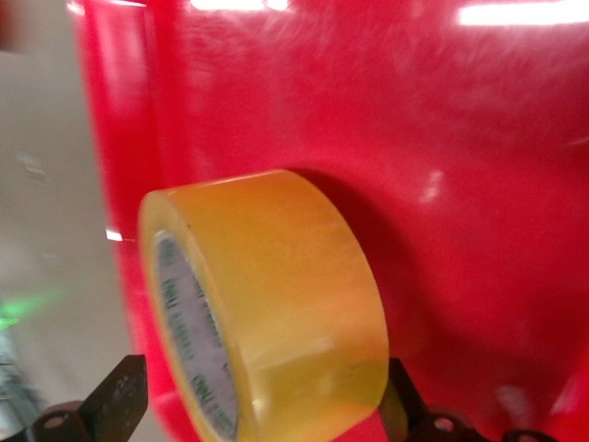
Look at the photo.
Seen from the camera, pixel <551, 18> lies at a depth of 9.6 cm.
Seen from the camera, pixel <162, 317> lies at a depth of 18.3 cm.
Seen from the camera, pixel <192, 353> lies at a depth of 17.6 cm.
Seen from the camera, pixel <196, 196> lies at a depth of 12.7 cm.
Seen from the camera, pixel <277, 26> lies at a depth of 15.2 cm.
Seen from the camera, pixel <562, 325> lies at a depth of 11.5 cm.
